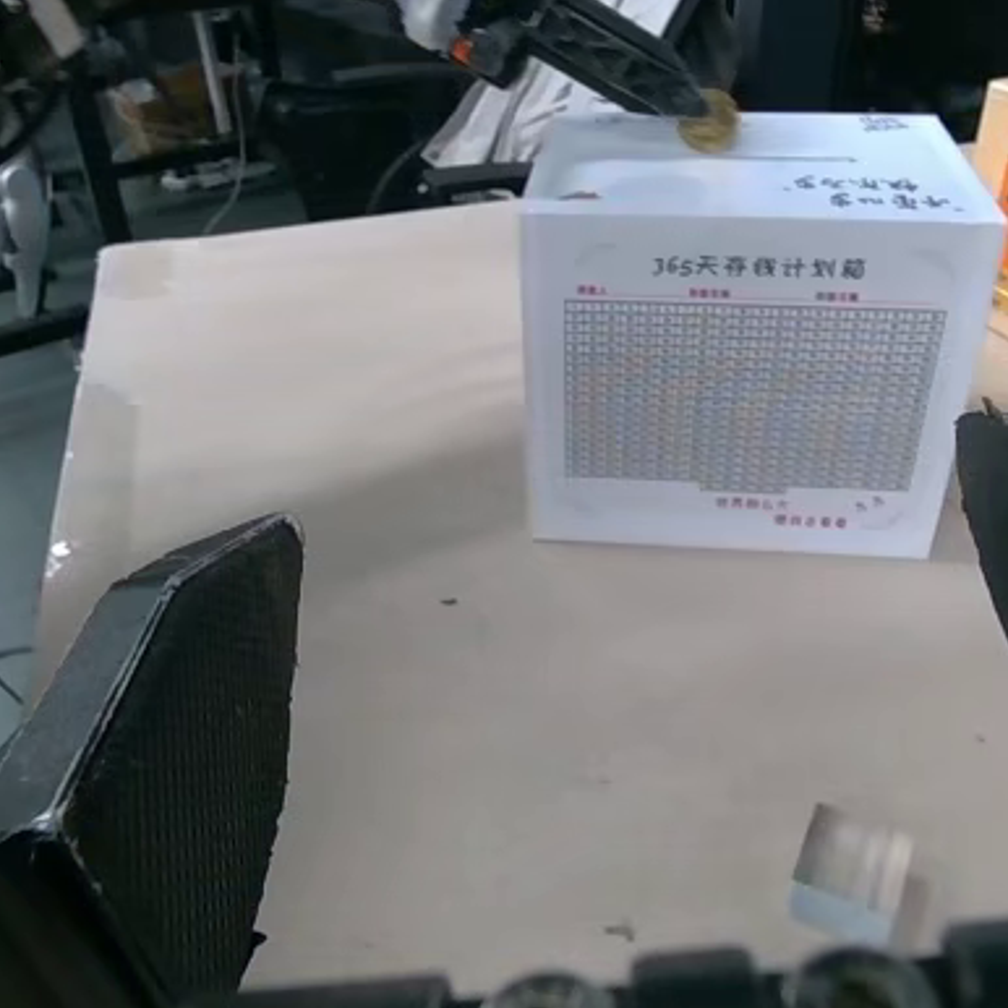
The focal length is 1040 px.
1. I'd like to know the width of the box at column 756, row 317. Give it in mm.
Best guess: 157 millimeters.
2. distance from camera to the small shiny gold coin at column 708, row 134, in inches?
Close to 16.1 inches.
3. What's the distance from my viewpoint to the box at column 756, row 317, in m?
Roughly 0.360 meters from the viewpoint.
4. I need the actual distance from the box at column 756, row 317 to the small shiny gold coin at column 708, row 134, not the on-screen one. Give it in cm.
9.4 centimeters or so.
